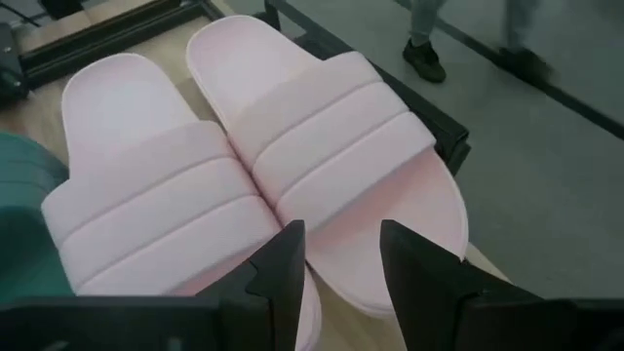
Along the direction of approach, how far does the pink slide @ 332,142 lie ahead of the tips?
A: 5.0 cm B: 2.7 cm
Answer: A
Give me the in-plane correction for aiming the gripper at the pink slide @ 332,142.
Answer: left 0.1 cm, up 1.8 cm
